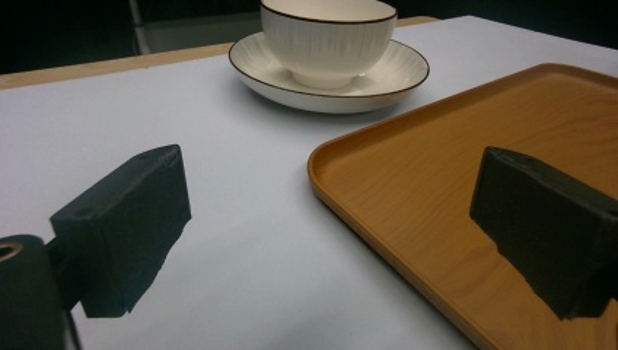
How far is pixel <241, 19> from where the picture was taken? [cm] roughly 164.7 cm
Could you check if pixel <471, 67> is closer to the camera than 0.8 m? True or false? true
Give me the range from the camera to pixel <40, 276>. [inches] roughly 1.8 in
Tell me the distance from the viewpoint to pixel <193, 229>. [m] roughly 0.159 m
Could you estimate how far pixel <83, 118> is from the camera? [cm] roughly 23.8 cm
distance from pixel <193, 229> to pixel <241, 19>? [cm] roughly 173.5 cm
